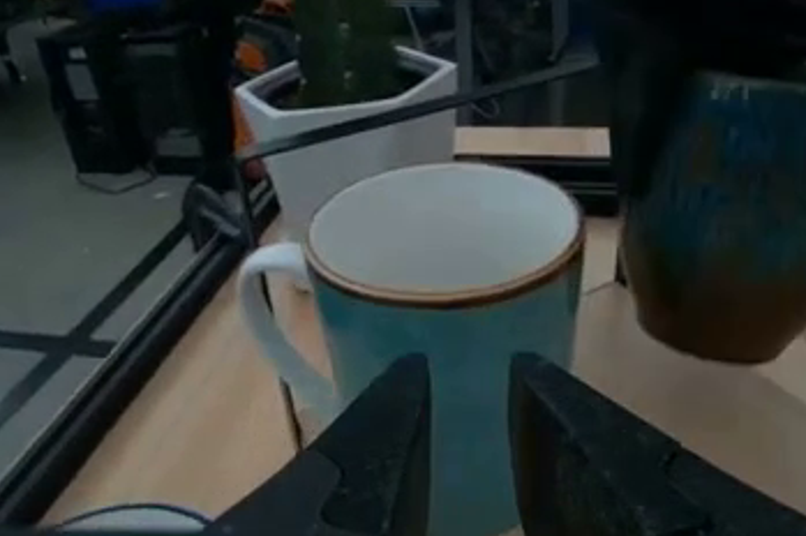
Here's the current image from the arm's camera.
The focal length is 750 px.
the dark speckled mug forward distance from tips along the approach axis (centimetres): 13.7
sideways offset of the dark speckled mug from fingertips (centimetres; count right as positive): 10.4
